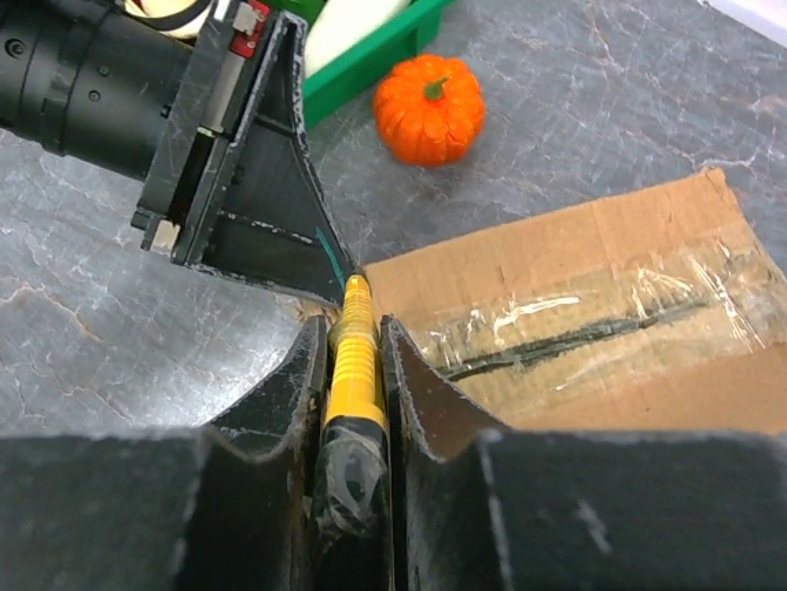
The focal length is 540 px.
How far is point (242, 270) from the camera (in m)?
0.21
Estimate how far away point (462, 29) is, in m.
0.44
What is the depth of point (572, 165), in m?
0.40
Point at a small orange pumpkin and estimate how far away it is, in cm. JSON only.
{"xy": [430, 107], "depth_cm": 36.2}
